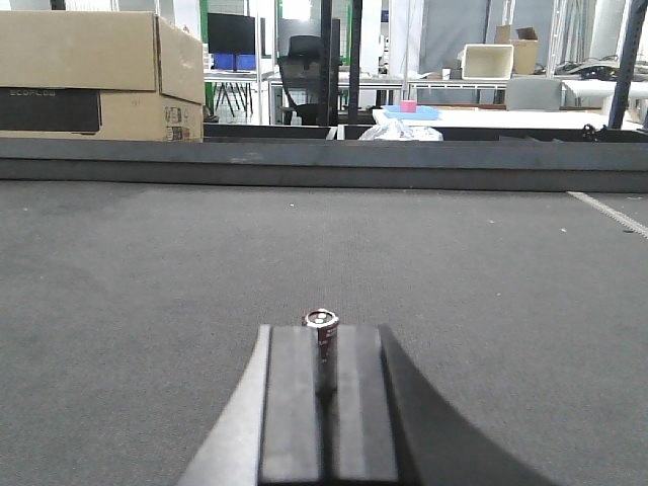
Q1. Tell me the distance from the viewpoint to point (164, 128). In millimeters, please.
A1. Approximately 905 mm.

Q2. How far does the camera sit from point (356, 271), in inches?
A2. 21.9 in from the camera.

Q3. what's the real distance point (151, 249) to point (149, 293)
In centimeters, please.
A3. That's roughly 11.7 cm.

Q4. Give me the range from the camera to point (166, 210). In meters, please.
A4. 0.759 m from the camera.

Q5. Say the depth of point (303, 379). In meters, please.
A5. 0.095 m or so.

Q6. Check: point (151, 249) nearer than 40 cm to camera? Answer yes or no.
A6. No.

